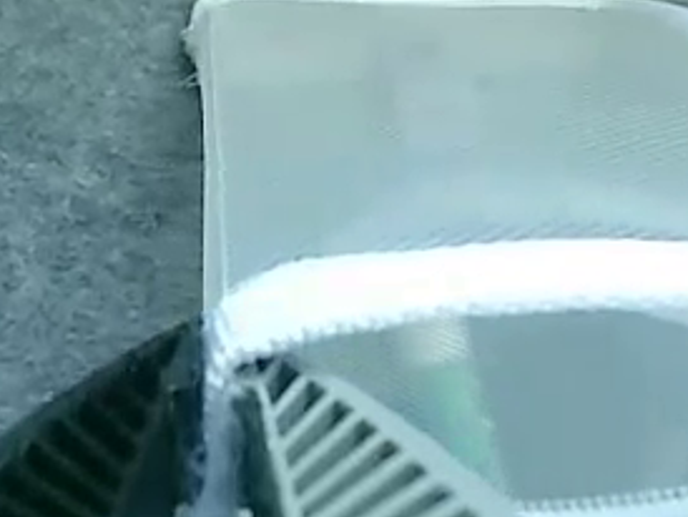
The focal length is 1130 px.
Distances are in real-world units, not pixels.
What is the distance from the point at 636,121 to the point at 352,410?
8.29 inches

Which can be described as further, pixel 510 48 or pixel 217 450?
pixel 510 48

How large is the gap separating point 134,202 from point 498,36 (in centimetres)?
11.0

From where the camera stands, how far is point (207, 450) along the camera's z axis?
13.0 cm

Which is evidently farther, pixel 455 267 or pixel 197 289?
pixel 197 289

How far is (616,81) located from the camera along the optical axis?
31.3 centimetres

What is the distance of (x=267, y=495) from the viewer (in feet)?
0.370

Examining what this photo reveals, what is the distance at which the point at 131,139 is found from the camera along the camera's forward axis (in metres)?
0.307

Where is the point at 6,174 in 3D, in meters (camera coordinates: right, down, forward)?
(-0.092, -0.023, 0.303)

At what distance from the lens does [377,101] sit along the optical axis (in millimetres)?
301

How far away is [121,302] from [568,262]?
185mm

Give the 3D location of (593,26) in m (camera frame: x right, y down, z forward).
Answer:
(0.069, -0.065, 0.320)

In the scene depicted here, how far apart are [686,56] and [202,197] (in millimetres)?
138

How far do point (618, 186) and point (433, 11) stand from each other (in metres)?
0.069

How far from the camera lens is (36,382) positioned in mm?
298

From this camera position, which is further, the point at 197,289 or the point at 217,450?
the point at 197,289

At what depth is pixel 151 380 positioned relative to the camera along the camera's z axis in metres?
0.126

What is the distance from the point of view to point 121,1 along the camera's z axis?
0.310 meters

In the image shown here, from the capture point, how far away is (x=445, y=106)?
0.302m

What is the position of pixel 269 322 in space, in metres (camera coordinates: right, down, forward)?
(-0.009, 0.007, 0.132)
